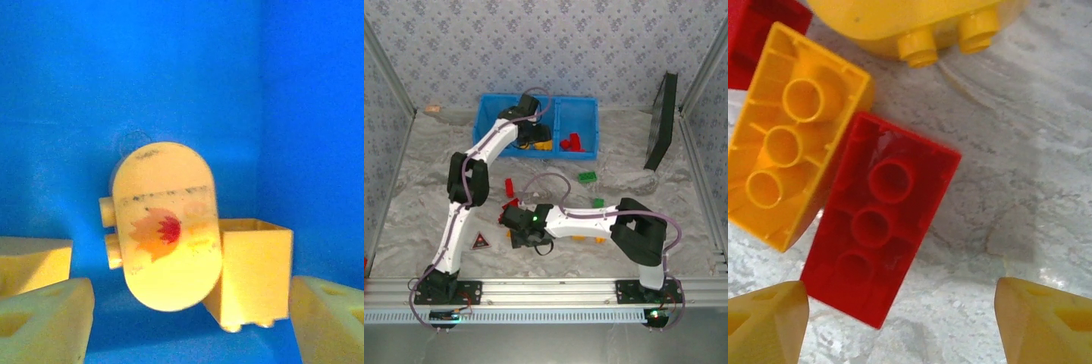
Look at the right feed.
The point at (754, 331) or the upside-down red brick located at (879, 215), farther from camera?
upside-down red brick located at (879, 215)
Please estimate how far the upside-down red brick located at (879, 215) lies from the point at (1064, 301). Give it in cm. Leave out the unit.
5.7
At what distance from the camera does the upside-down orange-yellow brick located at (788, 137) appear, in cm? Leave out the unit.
9.3
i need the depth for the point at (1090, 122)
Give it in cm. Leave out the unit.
9.6
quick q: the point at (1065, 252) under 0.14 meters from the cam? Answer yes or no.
Yes
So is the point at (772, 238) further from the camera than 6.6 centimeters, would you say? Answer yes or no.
Yes
